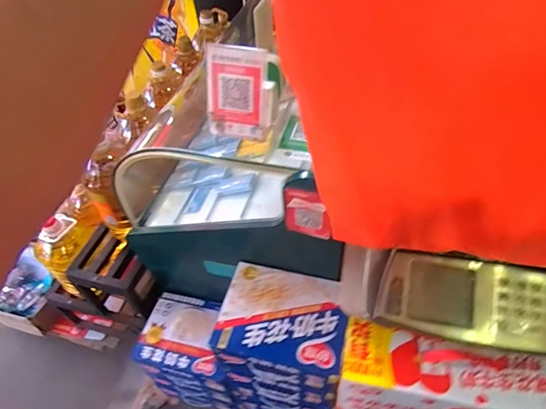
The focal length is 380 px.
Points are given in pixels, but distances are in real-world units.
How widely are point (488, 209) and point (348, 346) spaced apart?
0.346 meters

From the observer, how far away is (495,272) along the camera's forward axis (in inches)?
20.61

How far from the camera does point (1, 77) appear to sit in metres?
0.183

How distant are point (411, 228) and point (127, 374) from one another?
1404mm

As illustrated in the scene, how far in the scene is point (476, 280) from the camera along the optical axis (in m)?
0.531

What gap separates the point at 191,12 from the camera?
1.645 metres

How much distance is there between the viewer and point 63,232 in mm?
1094

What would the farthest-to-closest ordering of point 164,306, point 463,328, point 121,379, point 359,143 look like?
point 121,379 → point 164,306 → point 463,328 → point 359,143

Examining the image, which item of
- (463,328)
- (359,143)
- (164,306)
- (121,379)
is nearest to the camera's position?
(359,143)

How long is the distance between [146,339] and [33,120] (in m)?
0.987

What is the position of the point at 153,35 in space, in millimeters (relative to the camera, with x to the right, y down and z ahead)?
(-543, -771, 1752)

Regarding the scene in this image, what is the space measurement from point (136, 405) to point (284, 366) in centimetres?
80.6

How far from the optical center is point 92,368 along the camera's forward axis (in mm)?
1493

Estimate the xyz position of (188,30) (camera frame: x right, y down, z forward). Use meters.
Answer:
(-0.372, -0.774, 1.696)

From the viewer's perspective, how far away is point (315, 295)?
0.836 m

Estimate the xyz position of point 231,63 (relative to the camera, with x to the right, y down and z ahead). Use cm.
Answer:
(-7.0, -24.2, 65.3)

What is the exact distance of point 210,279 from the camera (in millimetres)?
1199

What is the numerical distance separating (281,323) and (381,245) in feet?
1.404

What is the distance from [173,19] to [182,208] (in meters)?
1.119

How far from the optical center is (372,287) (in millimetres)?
568

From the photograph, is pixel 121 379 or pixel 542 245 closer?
pixel 542 245

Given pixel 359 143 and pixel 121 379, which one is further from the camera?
pixel 121 379

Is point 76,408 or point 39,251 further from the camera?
point 76,408
